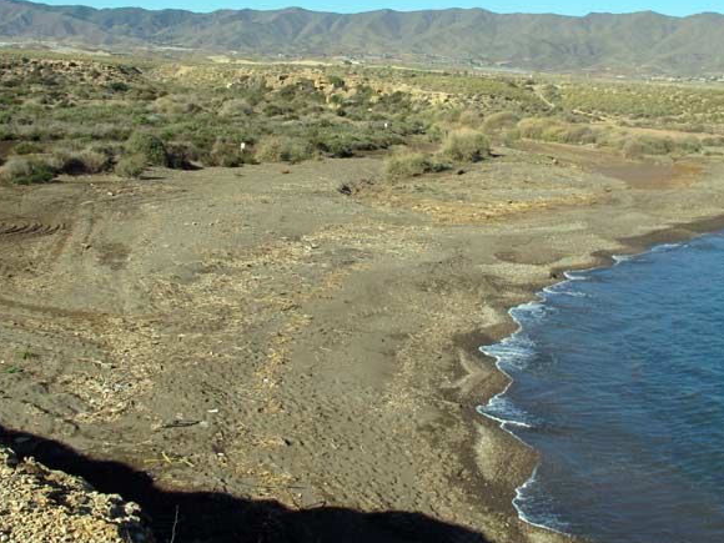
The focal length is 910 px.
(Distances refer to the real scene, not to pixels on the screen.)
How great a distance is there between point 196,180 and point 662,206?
16.5m

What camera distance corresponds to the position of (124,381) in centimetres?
1277

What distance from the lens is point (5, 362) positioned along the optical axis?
1292 centimetres

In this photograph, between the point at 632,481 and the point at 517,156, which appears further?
the point at 517,156

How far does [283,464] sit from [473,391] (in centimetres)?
395

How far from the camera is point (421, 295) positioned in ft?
61.2

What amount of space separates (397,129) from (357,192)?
19624mm

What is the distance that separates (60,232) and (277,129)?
81.1ft

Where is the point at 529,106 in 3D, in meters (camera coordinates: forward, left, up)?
(70.47, -13.27, 13.02)

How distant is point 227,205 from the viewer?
88.0 ft

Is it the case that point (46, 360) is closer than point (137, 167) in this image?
Yes

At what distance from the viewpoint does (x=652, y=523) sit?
33.3 ft

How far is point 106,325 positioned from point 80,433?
4547 mm

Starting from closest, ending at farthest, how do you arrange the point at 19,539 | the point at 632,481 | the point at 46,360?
1. the point at 19,539
2. the point at 632,481
3. the point at 46,360

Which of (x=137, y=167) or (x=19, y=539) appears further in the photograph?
(x=137, y=167)

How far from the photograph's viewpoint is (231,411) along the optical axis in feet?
39.8

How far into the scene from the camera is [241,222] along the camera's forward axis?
2429 cm

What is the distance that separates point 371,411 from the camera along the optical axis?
12.6 m

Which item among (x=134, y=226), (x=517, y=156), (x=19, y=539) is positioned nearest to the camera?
(x=19, y=539)

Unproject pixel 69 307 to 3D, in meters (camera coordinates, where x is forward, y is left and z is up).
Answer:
(16.36, 5.13, -0.61)

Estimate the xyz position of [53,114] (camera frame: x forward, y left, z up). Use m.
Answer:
(47.31, 15.90, 8.15)

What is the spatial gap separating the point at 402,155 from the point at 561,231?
43.8 feet

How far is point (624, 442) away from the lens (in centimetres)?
1221
